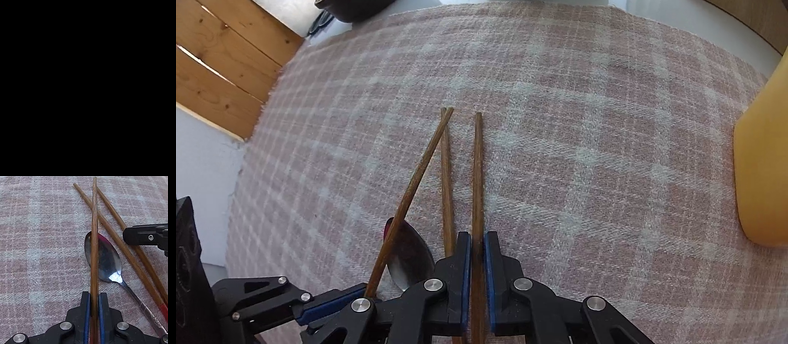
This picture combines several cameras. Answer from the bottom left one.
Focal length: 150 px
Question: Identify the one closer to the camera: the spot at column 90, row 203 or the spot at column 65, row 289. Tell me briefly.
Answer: Should be the spot at column 65, row 289.

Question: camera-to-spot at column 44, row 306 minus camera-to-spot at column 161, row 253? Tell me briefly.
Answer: My estimate is -47 millimetres.

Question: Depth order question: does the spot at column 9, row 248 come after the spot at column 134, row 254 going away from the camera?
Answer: no

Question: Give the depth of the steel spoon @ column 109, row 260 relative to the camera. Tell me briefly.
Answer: 145 millimetres.

